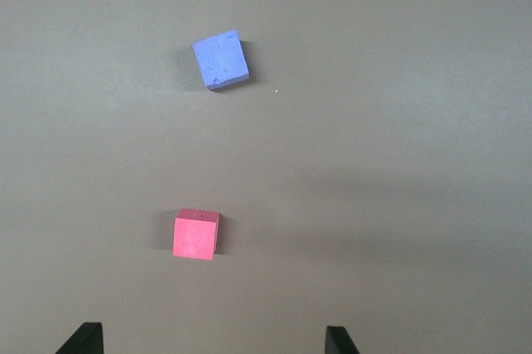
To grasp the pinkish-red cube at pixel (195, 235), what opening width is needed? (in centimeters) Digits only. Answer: 6.5
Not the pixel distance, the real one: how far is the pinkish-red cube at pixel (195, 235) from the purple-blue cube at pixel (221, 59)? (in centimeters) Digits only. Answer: 24.6
